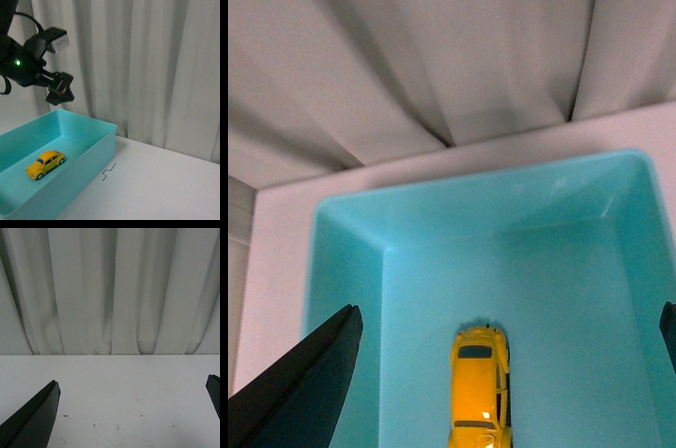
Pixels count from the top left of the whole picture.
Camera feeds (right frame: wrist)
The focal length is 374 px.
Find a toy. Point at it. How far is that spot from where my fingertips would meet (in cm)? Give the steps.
Where the fingertips would meet: at (503, 308), depth ≈ 10.2 cm
Toy: at (480, 386), depth ≈ 27.3 cm
Ahead = object depth - fingertip depth = 27.3 - 10.2 = 17.1 cm
Right of the fingertips ≈ -0.2 cm
Down from the fingertips ≈ 9.3 cm
Total distance = sqrt(ahead^2 + right^2 + down^2) = sqrt(17.1^2 + (-0.2)^2 + 9.3^2) = 19.5 cm
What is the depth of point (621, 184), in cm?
27.8
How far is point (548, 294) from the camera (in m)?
0.33
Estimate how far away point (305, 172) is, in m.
0.41
